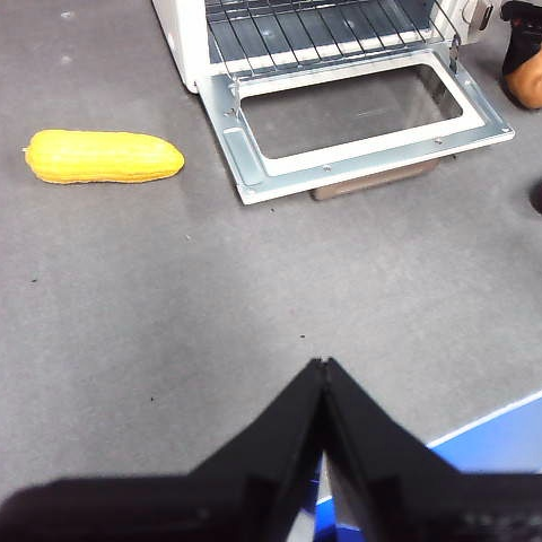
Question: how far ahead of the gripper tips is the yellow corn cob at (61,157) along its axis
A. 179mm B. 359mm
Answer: B

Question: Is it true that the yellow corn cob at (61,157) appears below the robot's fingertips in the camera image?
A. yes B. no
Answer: B

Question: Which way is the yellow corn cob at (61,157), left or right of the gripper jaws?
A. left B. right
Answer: A

